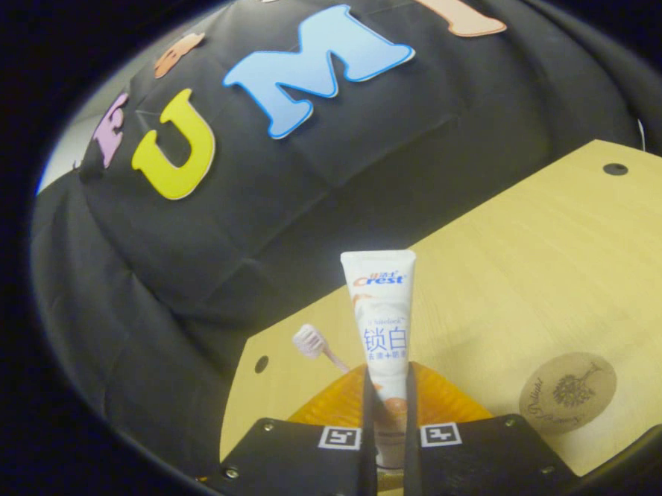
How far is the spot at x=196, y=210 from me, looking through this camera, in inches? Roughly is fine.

21

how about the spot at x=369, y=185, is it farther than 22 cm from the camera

yep

